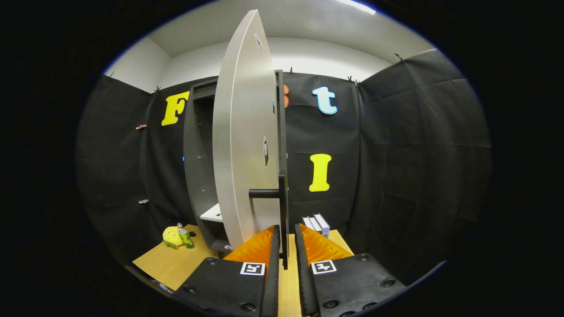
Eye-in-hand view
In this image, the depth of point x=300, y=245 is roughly 0.10 m.
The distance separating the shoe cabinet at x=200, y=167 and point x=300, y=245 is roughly 0.54 m.
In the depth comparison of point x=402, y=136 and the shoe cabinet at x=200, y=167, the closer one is the shoe cabinet at x=200, y=167.
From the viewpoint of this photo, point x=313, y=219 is 0.62 m away.
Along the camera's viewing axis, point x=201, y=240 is 0.64 m out.
